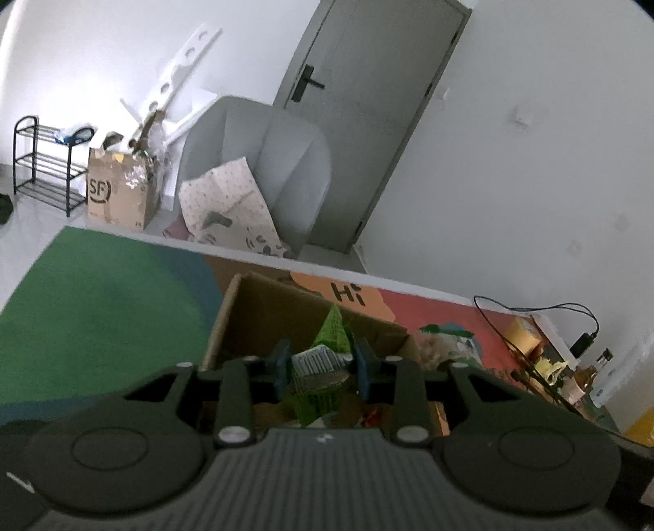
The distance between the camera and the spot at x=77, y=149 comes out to 118 centimeters.
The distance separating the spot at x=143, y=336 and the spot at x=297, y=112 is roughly 166 centimeters.
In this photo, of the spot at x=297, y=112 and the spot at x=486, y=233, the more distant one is the spot at x=297, y=112.
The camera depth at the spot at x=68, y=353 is 19 centimeters.
